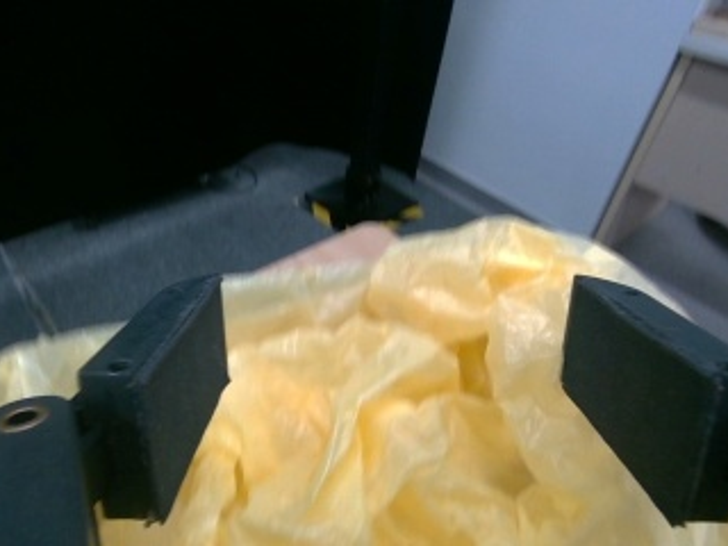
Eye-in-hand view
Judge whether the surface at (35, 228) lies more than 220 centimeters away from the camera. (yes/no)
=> no
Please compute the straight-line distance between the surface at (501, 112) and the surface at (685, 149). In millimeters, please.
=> 528 millimeters
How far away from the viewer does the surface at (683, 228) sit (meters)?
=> 1.787 meters
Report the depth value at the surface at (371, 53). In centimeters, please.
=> 140.4 centimeters
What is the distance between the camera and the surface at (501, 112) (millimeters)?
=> 1577 millimeters
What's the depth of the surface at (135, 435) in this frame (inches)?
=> 2.7 inches
